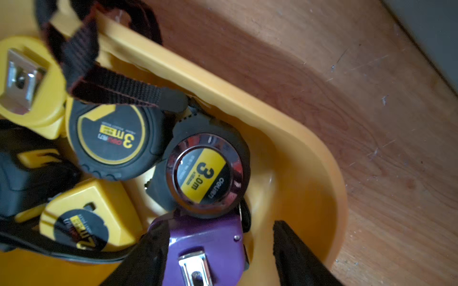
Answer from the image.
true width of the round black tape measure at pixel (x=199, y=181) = 55 millimeters.
